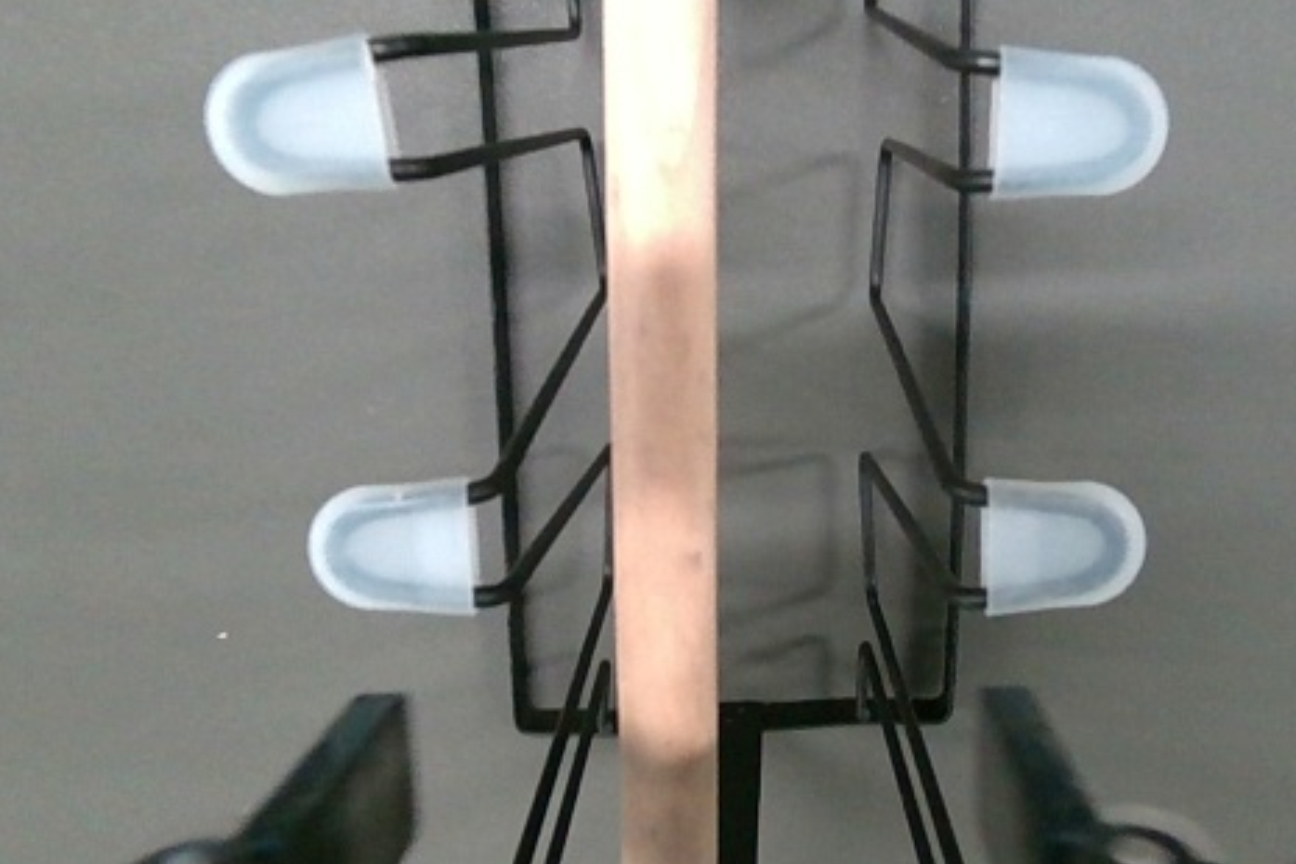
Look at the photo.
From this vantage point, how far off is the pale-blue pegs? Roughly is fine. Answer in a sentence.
It's about 0.14 m away.
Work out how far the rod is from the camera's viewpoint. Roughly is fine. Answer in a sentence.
The camera is 0.13 m from the rod.
